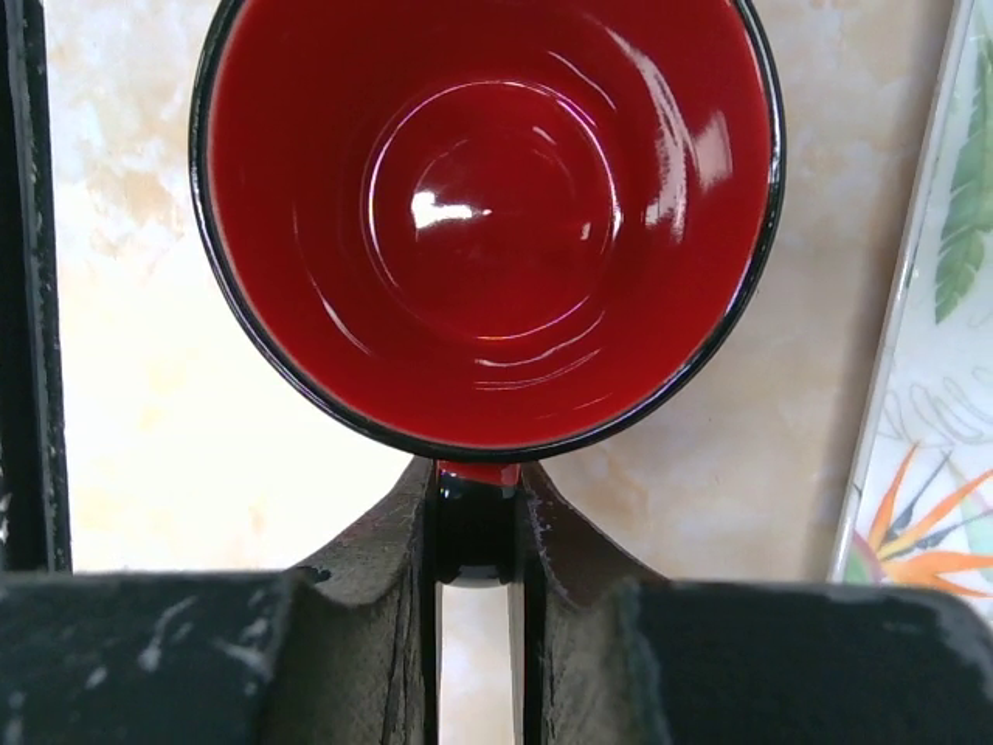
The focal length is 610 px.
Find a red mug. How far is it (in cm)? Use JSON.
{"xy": [487, 218], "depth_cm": 14.4}
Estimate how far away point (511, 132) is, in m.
0.141
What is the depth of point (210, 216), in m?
0.095
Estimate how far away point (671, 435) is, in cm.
18.3
